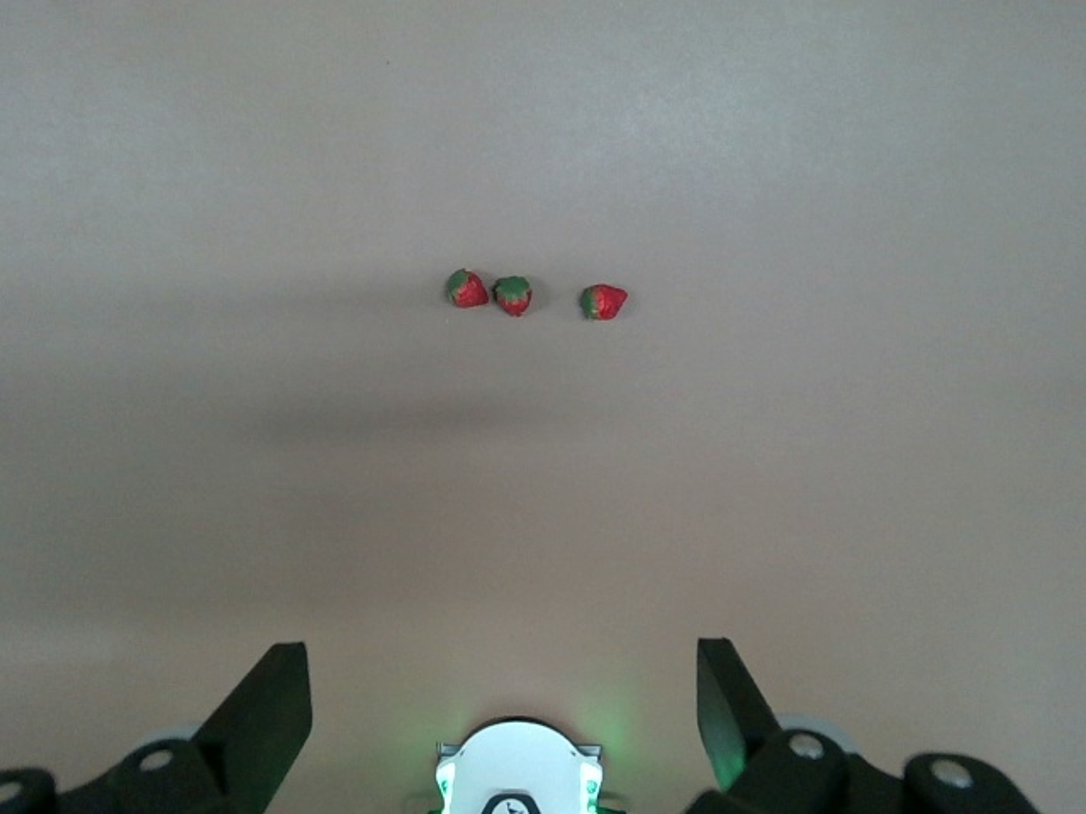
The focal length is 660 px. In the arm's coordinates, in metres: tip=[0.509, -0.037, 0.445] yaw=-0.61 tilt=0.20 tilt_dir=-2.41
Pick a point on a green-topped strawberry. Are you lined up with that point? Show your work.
Green-topped strawberry: at (465, 289)
Where the gripper would land: (552, 323)
Error right in the image ~ -0.074 m
Error up in the image ~ 0.034 m
Image right, in the arm's axes = (cos(yaw), sin(yaw)) = (cos(-0.61), sin(-0.61)) = (0.820, -0.573)
Image up, in the arm's axes = (-sin(yaw), cos(yaw)) = (0.573, 0.820)
Move = error right * image right + error up * image up = -0.074 * (0.820, -0.573) + 0.034 * (0.573, 0.820) = (-0.041, 0.070) m
Goal = tip + move = (0.509, -0.037) + (-0.041, 0.070) = (0.468, 0.033) m
Length of the move = sqrt((-0.041)**2 + 0.070**2) = 0.081 m
Lined up (within 0.02 m)? 0.081 >= 0.02, so no
